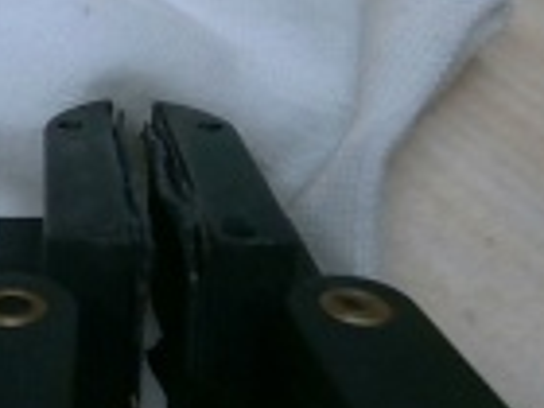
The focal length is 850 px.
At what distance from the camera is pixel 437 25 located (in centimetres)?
12.6

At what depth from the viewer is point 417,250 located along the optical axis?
117 mm

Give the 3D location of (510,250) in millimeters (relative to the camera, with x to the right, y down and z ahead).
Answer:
(29, 6, 120)

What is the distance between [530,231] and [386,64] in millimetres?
28

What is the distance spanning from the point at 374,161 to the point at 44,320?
54mm

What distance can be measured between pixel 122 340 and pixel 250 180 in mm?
19

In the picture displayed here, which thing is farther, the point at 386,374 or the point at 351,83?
the point at 351,83

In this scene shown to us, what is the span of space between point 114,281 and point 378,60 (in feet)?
0.213

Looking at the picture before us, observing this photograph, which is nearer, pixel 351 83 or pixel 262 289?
pixel 262 289

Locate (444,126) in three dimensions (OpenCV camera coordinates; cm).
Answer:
(2.3, -1.1, 12.7)

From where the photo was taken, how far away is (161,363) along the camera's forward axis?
0.269 feet

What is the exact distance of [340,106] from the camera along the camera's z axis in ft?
0.322

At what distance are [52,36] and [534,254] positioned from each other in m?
0.069

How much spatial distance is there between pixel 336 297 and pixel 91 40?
1.51 inches

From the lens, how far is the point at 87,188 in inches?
3.02

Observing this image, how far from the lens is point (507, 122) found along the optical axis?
0.128 m

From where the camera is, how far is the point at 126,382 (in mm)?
75

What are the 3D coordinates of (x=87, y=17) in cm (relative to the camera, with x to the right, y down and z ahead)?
(-2.0, -2.0, 9.0)

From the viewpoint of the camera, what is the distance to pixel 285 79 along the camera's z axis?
0.096 metres

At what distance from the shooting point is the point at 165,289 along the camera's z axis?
0.080m
